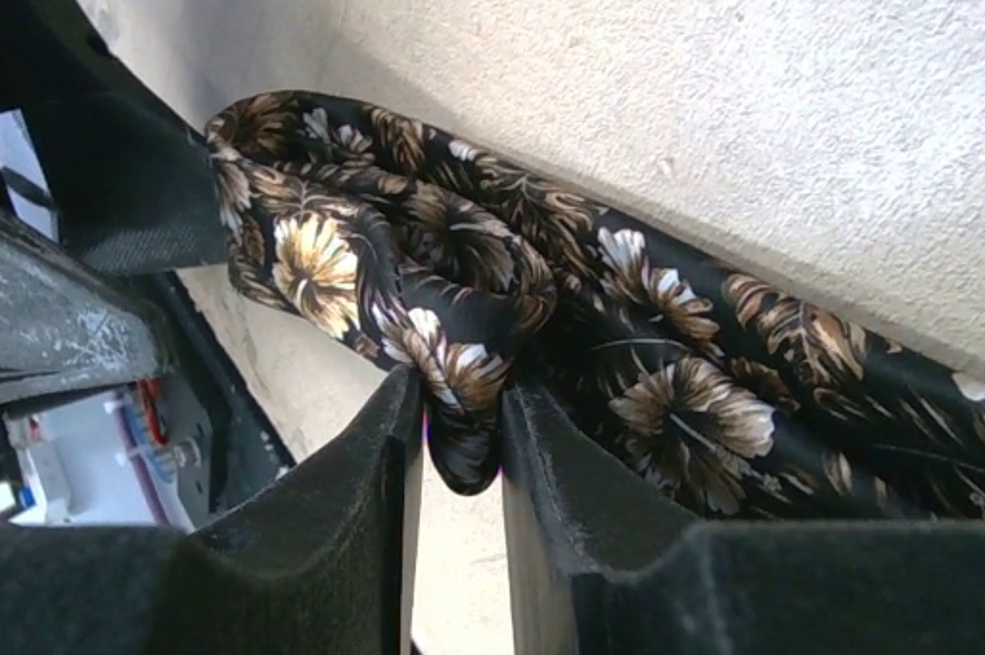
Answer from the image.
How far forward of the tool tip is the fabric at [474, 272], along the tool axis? Depth-wise, along the approach, the fabric lies in front of the fingers by 0.011m.
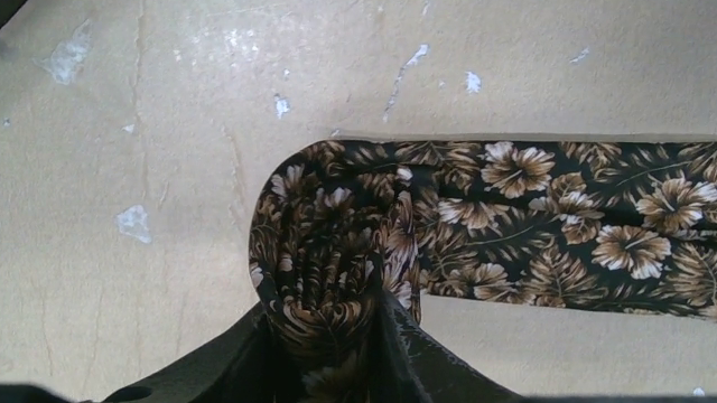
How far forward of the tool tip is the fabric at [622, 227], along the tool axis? Depth-wise, along the approach, the fabric lies in front of the fingers by 0.033m.
